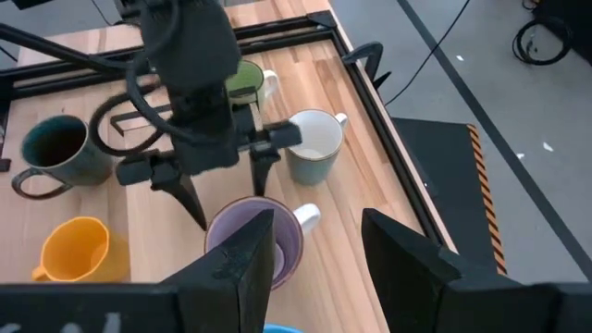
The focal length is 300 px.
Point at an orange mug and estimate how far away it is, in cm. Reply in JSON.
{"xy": [85, 252], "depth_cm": 46.6}
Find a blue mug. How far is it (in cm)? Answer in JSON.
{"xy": [77, 170], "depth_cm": 47.3}
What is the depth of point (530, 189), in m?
1.541
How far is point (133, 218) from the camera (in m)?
0.371
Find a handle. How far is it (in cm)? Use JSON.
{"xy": [31, 171], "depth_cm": 46.3}
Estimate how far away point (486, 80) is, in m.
1.898
